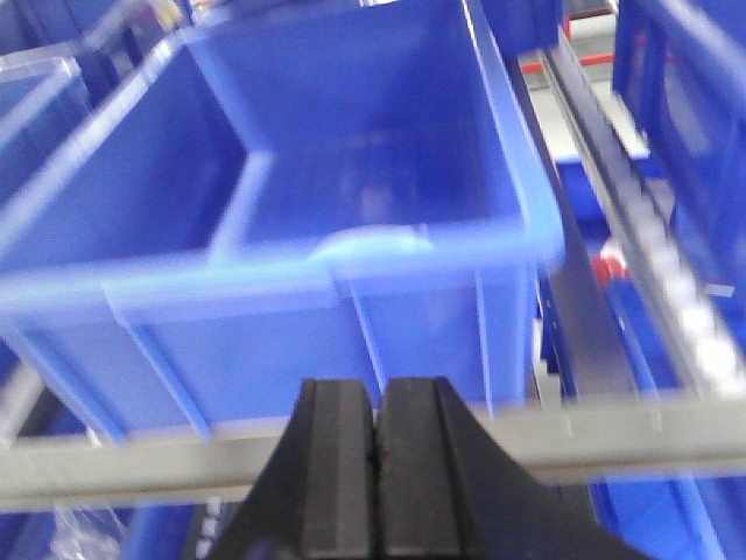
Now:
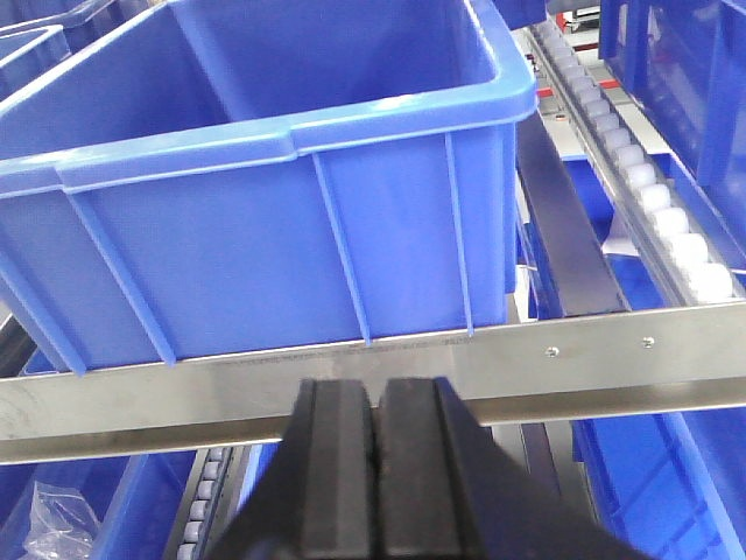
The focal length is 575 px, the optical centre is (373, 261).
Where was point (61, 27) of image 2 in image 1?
[78, 65]
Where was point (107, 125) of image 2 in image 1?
[136, 190]
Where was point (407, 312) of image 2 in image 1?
hidden
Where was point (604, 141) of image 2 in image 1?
[614, 191]
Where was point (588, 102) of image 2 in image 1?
[598, 141]
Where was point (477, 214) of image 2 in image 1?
[500, 331]
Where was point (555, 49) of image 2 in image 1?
[565, 71]
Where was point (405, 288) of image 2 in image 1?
hidden
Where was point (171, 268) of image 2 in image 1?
[215, 371]
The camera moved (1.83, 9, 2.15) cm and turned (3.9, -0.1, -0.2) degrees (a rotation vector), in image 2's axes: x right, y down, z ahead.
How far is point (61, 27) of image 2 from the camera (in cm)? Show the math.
In image 1: (78, 65)
Lens distortion: small
With the camera's turn undone = (78, 65) rotated by (-3.9, 0.1, 0.2) degrees = (86, 107)
Disparity in y = 107 − 27 = 80 px
Pixels from centre = 107 − 261 = -154 px
Depth = (focal length × move down − pixels from centre × move ahead) ÷ disparity = (575 × 9 − (-154) × 2.15) ÷ 80 = (5175 − (-331.1)) ÷ 80 = 5506.1 ÷ 80 = 68.8 cm
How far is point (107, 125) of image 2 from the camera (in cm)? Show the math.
In image 1: (136, 190)
Lens distortion: small
With the camera's turn undone = (136, 190) rotated by (-3.9, 0.1, 0.2) degrees = (139, 229)
Disparity in y = 229 − 125 = 104 px
Pixels from centre = 229 − 261 = -32 px
Depth = (focal length × move down − pixels from centre × move ahead) ÷ disparity = (575 × 9 − (-32) × 2.15) ÷ 104 = (5175 − (-68.8)) ÷ 104 = 5243.8 ÷ 104 = 50.4 cm
